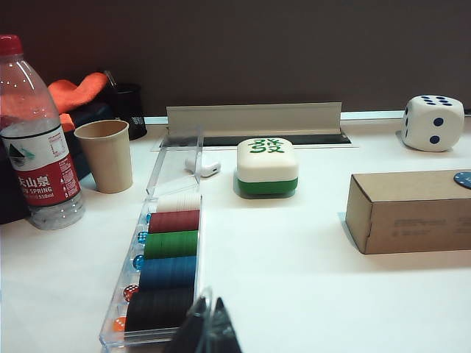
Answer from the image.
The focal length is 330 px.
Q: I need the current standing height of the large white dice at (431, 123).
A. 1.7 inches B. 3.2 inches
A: B
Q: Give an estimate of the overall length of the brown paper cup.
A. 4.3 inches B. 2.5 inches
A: A
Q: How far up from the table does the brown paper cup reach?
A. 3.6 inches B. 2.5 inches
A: A
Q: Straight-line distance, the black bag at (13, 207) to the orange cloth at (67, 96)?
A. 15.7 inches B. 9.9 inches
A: B
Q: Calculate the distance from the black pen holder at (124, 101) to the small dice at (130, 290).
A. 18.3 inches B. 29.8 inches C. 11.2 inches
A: A
